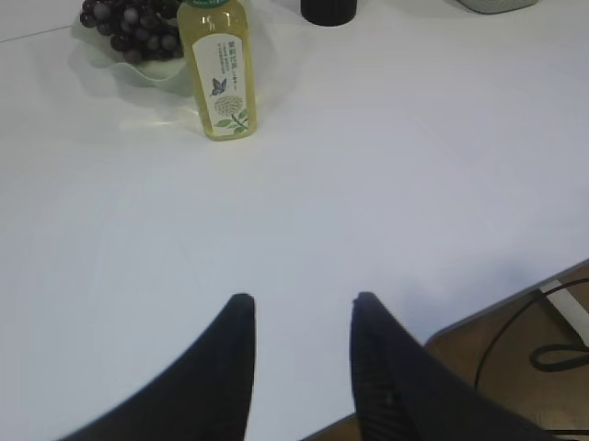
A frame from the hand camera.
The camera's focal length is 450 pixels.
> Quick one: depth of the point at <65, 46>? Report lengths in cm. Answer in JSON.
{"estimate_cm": 60.4}
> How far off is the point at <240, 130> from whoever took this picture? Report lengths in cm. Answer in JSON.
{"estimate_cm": 48.9}
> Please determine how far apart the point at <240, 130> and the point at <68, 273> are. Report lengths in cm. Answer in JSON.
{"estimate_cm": 21.7}
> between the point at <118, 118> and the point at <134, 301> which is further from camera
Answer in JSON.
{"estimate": "point at <118, 118>"}
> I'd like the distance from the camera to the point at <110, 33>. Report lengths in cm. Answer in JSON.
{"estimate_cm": 54.3}
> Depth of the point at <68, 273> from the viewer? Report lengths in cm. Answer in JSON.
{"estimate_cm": 39.8}
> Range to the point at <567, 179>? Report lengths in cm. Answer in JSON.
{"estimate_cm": 45.9}
